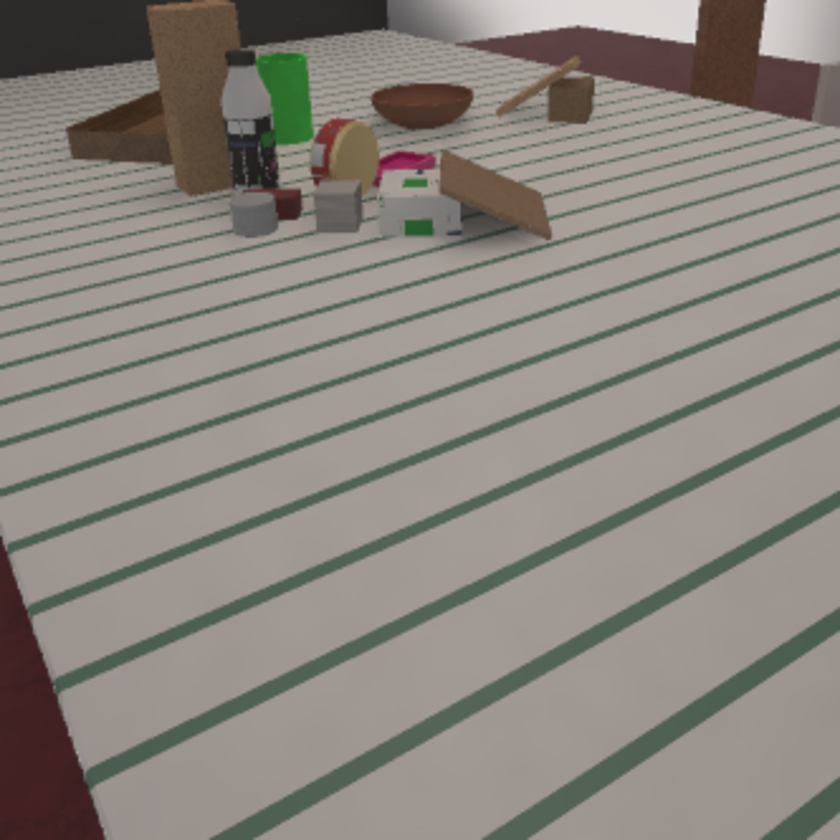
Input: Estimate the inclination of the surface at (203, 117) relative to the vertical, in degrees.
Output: 0 degrees
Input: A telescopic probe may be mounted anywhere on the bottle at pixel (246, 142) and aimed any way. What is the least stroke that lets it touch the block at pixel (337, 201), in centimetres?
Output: 8.3 cm
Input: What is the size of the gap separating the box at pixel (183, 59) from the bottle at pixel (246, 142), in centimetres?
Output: 2.9 cm
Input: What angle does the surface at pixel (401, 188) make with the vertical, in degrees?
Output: 88 degrees
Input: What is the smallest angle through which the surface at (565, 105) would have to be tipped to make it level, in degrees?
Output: 90 degrees
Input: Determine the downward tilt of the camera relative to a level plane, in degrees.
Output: 32 degrees
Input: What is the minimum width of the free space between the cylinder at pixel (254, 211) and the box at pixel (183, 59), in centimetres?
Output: 12.3 cm
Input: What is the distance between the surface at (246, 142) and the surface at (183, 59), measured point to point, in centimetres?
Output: 11.3 cm
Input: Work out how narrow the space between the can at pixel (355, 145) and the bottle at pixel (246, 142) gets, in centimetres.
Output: 4.5 cm
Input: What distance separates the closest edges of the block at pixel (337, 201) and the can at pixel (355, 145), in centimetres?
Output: 2.3 cm
